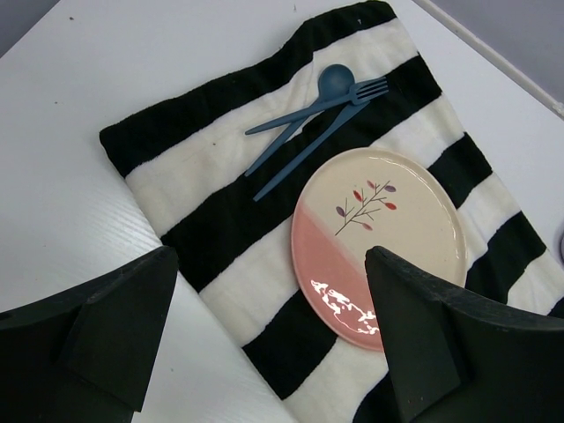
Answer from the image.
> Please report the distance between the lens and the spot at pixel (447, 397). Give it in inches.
3.1 in or so.
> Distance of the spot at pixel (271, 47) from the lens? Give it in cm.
38.3 cm or so.
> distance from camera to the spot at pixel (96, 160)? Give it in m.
The depth is 0.302 m.
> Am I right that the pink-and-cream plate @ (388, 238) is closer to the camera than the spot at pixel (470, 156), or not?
Yes.
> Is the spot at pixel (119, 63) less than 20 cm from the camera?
No.
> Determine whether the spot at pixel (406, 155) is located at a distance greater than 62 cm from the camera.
No.
